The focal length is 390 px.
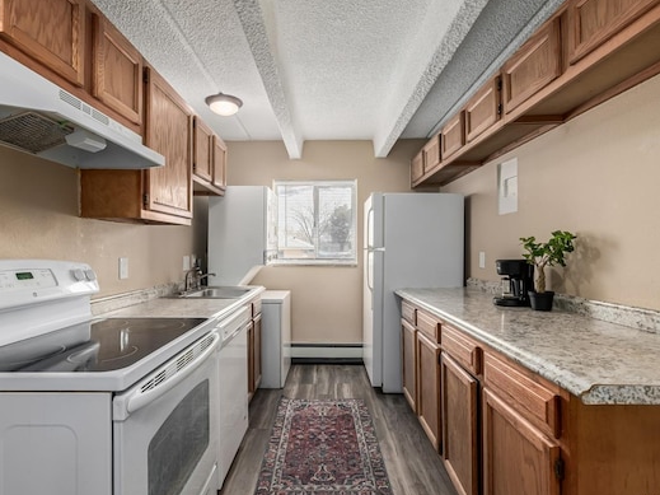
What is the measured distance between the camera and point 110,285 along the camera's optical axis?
6.89 ft

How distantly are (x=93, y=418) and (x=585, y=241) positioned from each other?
6.88ft

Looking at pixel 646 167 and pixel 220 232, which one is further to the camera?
pixel 220 232

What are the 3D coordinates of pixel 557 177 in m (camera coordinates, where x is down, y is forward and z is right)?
(-0.38, 2.15, 1.23)

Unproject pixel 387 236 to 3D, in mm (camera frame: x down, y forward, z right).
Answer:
(-100, 3378, 489)

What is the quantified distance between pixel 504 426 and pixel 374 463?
1128 mm

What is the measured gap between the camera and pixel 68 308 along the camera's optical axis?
63.4 inches

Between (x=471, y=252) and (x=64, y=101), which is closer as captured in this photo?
(x=64, y=101)

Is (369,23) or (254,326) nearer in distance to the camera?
(369,23)

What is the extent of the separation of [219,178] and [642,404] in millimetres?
2974

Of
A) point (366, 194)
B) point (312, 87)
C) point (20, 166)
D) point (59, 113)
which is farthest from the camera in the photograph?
point (366, 194)

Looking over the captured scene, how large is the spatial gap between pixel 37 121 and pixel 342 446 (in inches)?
91.2

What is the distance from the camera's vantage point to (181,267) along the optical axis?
128 inches

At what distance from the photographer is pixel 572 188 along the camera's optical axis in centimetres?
202

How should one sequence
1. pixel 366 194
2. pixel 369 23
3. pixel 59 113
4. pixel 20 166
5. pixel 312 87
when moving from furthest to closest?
pixel 366 194, pixel 312 87, pixel 369 23, pixel 20 166, pixel 59 113

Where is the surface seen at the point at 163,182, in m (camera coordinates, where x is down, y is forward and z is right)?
(-0.35, 2.04, -0.89)

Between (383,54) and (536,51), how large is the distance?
1025mm

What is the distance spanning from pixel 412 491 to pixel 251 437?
3.60ft

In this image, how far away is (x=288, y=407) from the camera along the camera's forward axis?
10.0ft

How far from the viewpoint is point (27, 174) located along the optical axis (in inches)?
59.5

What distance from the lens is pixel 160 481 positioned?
1188 mm

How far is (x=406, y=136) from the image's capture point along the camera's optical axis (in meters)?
4.24

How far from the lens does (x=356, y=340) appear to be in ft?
14.3
